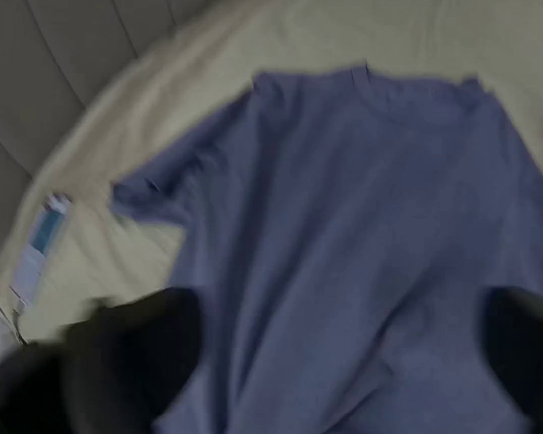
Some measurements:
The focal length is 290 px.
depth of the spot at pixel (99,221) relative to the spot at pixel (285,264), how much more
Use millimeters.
Approximately 85mm.
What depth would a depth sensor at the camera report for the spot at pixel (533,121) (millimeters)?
Approximately 211mm.
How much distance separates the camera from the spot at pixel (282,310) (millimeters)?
Approximately 196mm.
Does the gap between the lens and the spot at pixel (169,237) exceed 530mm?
No.
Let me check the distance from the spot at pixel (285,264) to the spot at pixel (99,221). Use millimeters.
Approximately 224mm.
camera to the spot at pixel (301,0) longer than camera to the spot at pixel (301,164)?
Yes.
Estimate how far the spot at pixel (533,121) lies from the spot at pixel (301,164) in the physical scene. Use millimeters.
Approximately 268mm.
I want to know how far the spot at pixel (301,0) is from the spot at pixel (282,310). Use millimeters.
Approximately 576mm.
